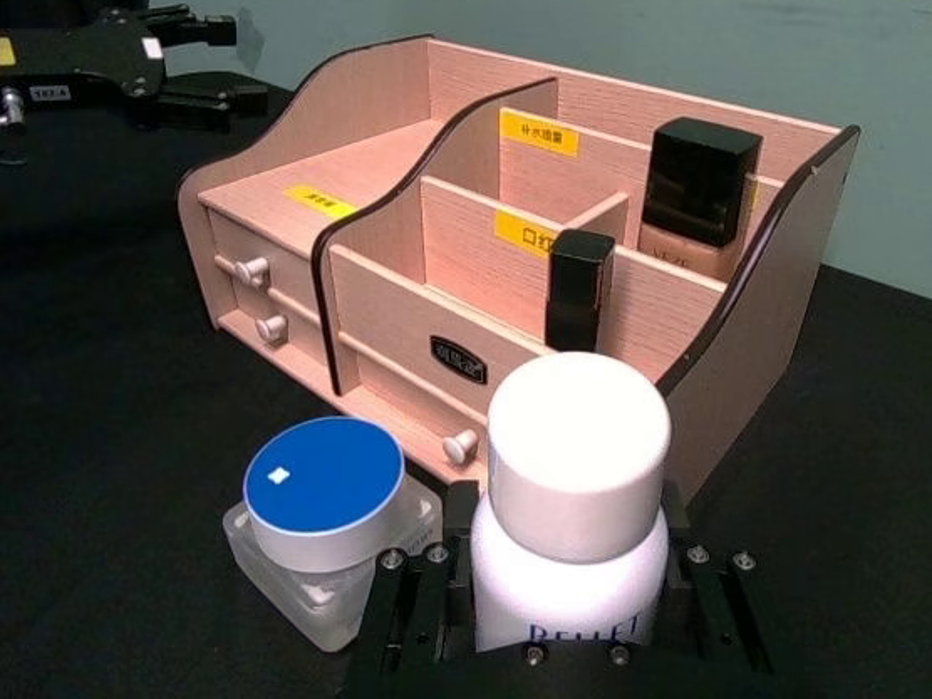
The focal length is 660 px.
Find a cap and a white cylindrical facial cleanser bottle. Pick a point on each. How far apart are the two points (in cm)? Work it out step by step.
Cap: at (579, 423), depth ~ 12.1 cm
White cylindrical facial cleanser bottle: at (567, 543), depth ~ 11.7 cm
Gap across the image ~ 2.1 cm
Depth gap = 12.1 - 11.7 = 0.4 cm
Total distance = sqrt(gap across the image**2 + depth gap**2) = sqrt(2.1**2 + 0.4**2) = 2.1 cm
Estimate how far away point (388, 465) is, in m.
0.229
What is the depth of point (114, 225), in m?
0.489
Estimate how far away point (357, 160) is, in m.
0.391
